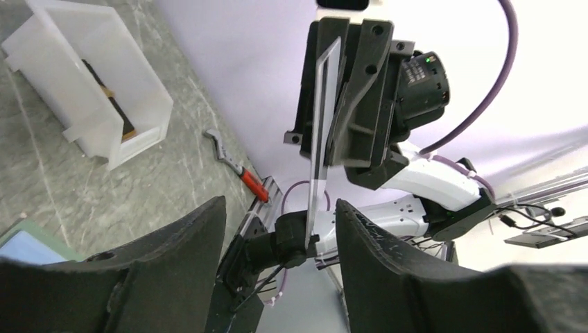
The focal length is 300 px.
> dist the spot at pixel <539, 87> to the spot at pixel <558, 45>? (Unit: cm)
It's about 9.2 centimetres.
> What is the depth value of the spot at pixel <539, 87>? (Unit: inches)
It's about 27.0 inches away.
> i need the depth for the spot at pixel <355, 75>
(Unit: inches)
The depth is 7.4 inches.
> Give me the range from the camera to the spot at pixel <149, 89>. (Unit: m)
Looks like 0.424 metres.
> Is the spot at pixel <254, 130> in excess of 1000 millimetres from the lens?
no
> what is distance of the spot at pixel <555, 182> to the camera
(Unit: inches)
It's 28.2 inches away.
